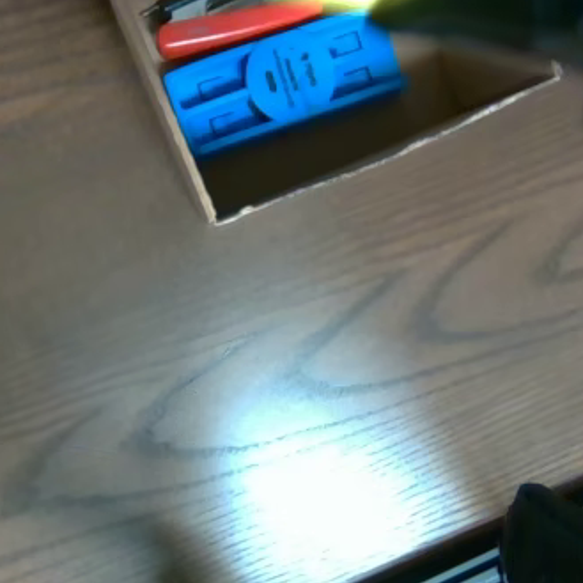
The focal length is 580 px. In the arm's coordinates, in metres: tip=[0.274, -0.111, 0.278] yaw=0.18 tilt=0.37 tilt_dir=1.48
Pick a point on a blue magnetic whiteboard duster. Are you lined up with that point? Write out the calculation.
Blue magnetic whiteboard duster: pixel (303, 73)
Going straight down, the gripper lands at: (187, 315)
Offset right in the image ≈ 0.067 m
Offset up in the image ≈ 0.148 m
Image right, in the arm's axes = (cos(yaw), sin(yaw)) = (cos(0.18), sin(0.18)) = (0.984, 0.179)
Image up, in the arm's axes = (-sin(yaw), cos(yaw)) = (-0.179, 0.984)
Move = offset right · image right + offset up · image up = 0.067 · (0.984, 0.179) + 0.148 · (-0.179, 0.984) = (0.039, 0.158) m
Goal = tip + move = (0.274, -0.111) + (0.039, 0.158) = (0.313, 0.047) m
Distance to move = √(0.039² + 0.158²) = 0.163 m
Lined up (within 0.02 m)? 0.163 ≥ 0.02, so no
